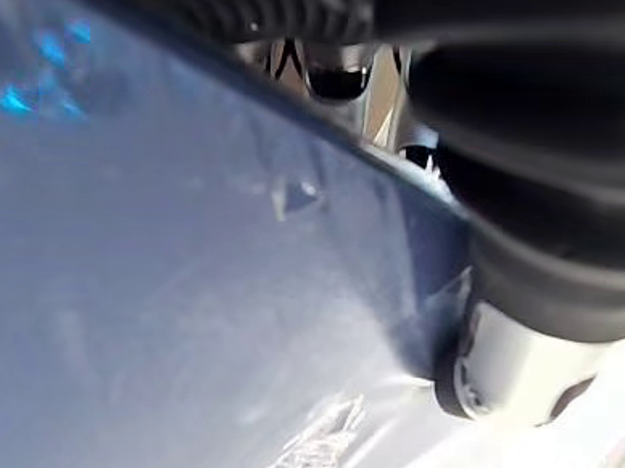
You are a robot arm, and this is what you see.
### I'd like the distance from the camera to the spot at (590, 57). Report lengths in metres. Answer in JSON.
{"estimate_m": 0.054}

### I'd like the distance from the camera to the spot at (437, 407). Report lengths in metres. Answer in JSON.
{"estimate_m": 0.120}

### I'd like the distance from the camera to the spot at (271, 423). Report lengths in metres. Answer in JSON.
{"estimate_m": 0.098}

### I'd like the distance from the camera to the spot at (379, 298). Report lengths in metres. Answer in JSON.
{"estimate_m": 0.096}

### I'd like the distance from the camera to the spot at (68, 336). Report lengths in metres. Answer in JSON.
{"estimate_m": 0.074}

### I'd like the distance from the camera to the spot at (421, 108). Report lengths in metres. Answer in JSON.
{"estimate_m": 0.074}

